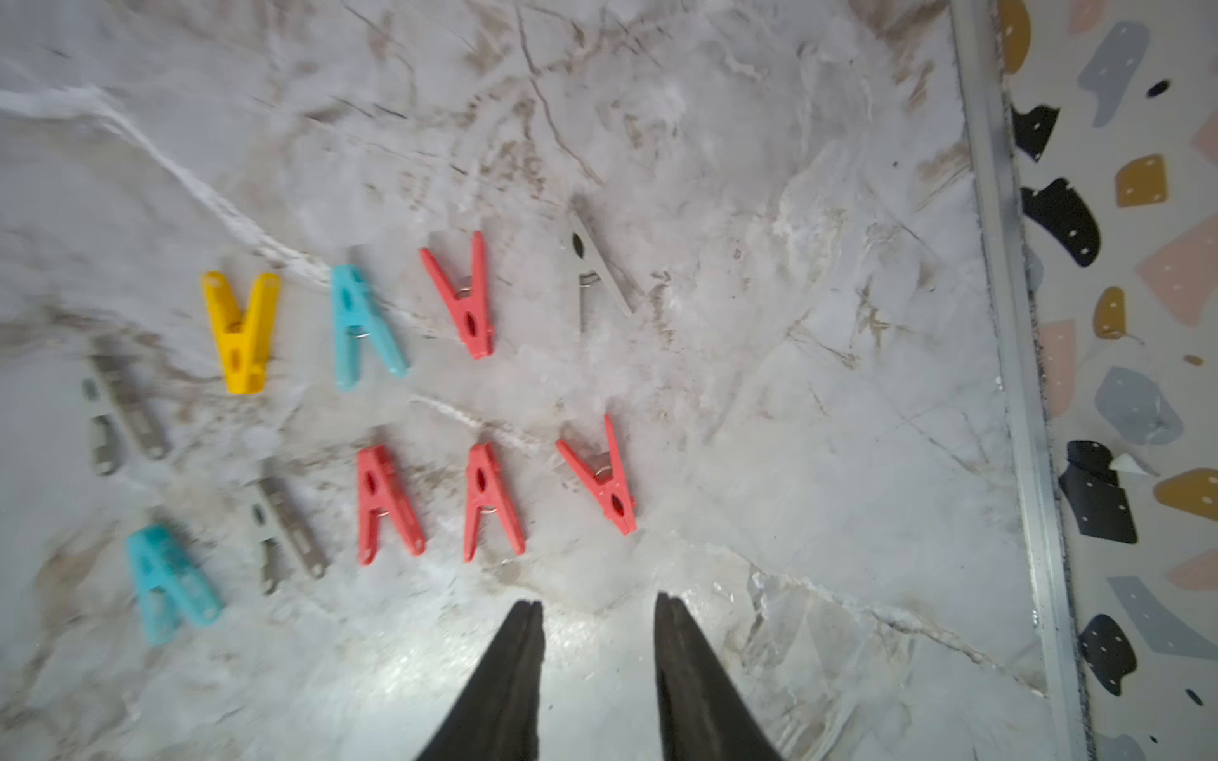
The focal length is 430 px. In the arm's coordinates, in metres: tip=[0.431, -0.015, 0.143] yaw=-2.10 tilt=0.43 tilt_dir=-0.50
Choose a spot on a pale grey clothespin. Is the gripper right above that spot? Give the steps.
Pale grey clothespin: pixel (590, 271)
Going straight down, the gripper lands at: (605, 480)
Error right in the picture ≈ -0.009 m
Error up in the picture ≈ 0.094 m
Picture right, in the arm's axes = (cos(yaw), sin(yaw)) = (cos(-2.10), sin(-2.10)) = (-0.505, -0.863)
Picture up, in the arm's axes = (-sin(yaw), cos(yaw)) = (0.863, -0.505)
Move = error right × picture right + error up × picture up = -0.009 × (-0.505, -0.863) + 0.094 × (0.863, -0.505) = (0.086, -0.040) m
Goal = tip + move = (0.431, -0.015) + (0.086, -0.040) = (0.517, -0.055) m
Length of the move = √(0.086² + (-0.040)²) = 0.095 m
Lined up (within 0.02 m)? 0.095 ≥ 0.02, so no
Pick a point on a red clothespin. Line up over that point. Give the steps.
Red clothespin: pixel (467, 307)
Going straight down, the gripper lands at: (605, 480)
Error right in the picture ≈ -0.066 m
Error up in the picture ≈ 0.077 m
Picture right, in the arm's axes = (cos(yaw), sin(yaw)) = (cos(-2.10), sin(-2.10)) = (-0.505, -0.863)
Picture up, in the arm's axes = (-sin(yaw), cos(yaw)) = (0.863, -0.505)
Move = error right × picture right + error up × picture up = -0.066 × (-0.505, -0.863) + 0.077 × (0.863, -0.505) = (0.100, 0.018) m
Goal = tip + move = (0.431, -0.015) + (0.100, 0.018) = (0.531, 0.003) m
Length of the move = √(0.100² + 0.018²) = 0.102 m
Lined up already (within 0.02 m)? 0.102 ≥ 0.02, so no
